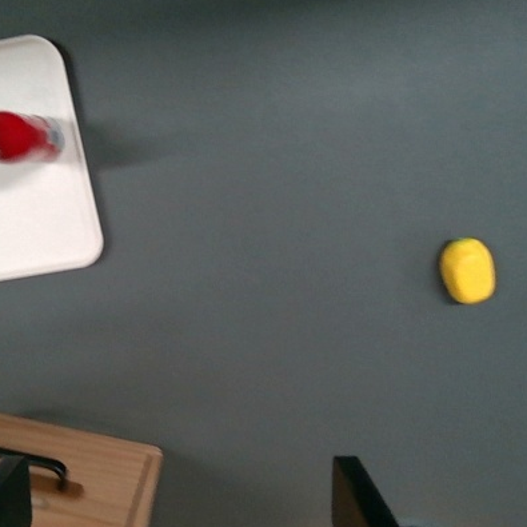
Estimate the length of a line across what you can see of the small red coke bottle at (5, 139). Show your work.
True size ≈ 4.5 cm
Edges: (5, 111), (5, 162)
Size in pixels = 162 - 111 = 51 px
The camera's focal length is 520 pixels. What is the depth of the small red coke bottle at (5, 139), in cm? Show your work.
Depth = focal length × true size / size in pixels = 520 × 4.5 / 51 = 45.9 cm
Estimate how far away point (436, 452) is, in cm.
69.0
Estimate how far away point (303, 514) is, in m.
0.72
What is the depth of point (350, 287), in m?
0.63
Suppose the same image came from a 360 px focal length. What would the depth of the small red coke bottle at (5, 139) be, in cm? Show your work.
Depth = focal length × true size / size in pixels = 360 × 4.5 / 51 = 31.8 cm
